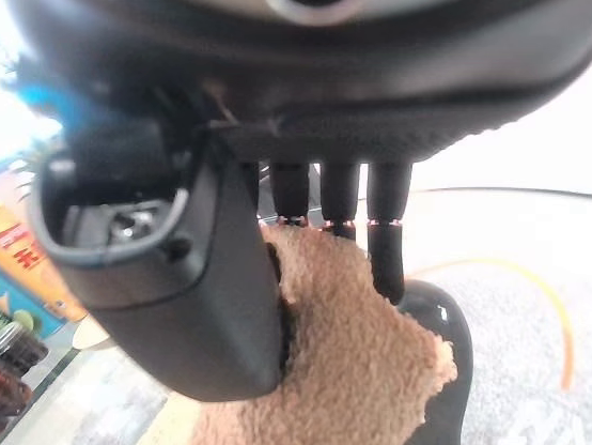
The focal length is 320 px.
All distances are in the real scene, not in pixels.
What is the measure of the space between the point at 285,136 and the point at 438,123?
3.0 cm

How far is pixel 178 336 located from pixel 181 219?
0.092 feet

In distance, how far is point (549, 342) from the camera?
15.0 centimetres

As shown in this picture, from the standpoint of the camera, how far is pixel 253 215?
0.076 metres

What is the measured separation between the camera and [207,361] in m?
0.077

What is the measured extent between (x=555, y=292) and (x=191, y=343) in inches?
7.43

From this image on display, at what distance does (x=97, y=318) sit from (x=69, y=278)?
1.1 centimetres

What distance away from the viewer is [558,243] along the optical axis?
18.7cm

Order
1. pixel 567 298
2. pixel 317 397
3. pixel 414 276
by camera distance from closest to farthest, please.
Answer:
pixel 317 397
pixel 567 298
pixel 414 276

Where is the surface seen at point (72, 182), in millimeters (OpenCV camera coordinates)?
(-41, -7, 63)

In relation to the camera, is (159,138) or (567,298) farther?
(567,298)

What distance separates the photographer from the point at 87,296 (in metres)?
0.062

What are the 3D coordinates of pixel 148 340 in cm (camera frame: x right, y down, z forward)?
(-3.2, 2.6, 7.0)

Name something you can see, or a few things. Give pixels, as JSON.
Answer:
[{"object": "cloth", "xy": [335, 401]}]

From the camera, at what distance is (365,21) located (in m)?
0.049

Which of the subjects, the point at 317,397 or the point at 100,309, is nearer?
the point at 100,309

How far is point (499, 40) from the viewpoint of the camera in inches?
1.98

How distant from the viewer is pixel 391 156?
0.077 meters
